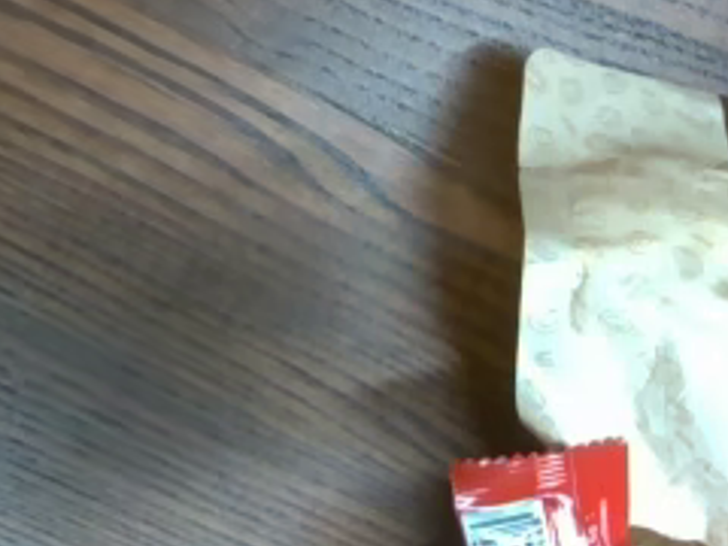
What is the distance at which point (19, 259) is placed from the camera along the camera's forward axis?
21.0cm

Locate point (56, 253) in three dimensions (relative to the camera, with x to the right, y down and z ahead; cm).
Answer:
(-6.8, -0.4, 21.1)

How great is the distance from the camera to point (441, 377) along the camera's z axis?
234 mm

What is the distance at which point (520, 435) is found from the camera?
0.787 ft

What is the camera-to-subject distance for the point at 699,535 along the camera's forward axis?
0.677 feet

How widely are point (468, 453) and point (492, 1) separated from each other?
10.3cm

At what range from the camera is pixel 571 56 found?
22.3 centimetres

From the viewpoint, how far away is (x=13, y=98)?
0.665ft

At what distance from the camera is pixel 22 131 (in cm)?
20.5

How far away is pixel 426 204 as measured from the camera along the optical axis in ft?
0.735

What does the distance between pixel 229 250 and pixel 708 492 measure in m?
0.109

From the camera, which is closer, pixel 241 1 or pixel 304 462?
pixel 241 1

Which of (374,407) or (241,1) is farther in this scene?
(374,407)

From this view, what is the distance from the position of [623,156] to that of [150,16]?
102mm

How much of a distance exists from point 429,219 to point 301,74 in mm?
43

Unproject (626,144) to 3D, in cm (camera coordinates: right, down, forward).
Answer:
(5.4, -2.7, 21.6)

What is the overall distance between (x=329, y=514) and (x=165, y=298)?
0.066 meters

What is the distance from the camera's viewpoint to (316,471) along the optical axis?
23.3cm

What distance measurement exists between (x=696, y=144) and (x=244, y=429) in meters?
0.116

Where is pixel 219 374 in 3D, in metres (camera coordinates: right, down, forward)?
(-0.033, 0.023, 0.224)
